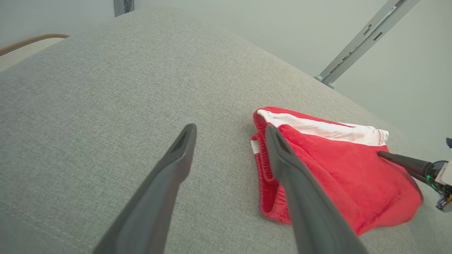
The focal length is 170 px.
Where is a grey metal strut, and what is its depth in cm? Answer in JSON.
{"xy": [360, 38], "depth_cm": 64.9}
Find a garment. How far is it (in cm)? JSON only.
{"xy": [339, 165], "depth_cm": 25.3}
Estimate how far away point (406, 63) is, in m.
0.644
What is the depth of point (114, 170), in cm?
17.4
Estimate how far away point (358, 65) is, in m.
0.716
